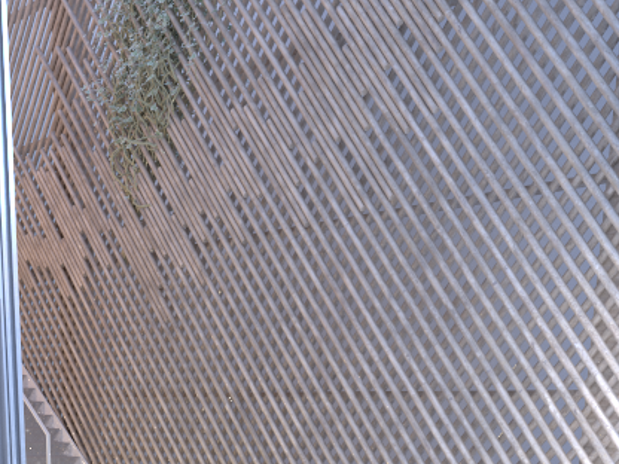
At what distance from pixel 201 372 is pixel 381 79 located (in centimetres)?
189

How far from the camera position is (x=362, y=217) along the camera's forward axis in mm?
6350

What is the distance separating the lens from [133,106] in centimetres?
804

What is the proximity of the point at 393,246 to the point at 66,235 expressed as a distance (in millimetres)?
3173

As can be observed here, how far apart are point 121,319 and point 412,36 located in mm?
2664

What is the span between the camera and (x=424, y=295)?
595cm

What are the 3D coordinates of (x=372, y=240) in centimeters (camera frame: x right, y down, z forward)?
(29, 4, 626)

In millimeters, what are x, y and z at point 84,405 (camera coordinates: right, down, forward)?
(-1465, 1012, 8391)

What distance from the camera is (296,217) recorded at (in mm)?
6745

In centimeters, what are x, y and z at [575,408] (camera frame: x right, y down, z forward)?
(107, 64, 517)

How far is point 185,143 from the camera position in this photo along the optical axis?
760cm

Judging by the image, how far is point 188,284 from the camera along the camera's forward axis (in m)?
7.49

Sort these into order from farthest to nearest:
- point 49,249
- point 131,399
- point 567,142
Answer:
point 49,249, point 131,399, point 567,142

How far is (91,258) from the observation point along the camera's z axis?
8.38 meters

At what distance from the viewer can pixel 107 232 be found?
8238 millimetres

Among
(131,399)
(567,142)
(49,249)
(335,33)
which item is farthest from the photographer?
(49,249)

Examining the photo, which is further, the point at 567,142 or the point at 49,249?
the point at 49,249

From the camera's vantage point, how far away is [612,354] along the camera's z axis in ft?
16.7

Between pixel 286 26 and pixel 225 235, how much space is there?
3.39ft

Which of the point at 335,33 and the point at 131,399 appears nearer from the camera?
the point at 335,33

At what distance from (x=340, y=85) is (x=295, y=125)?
35 cm

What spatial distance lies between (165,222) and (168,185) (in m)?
0.19

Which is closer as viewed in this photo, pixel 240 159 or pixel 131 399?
pixel 240 159
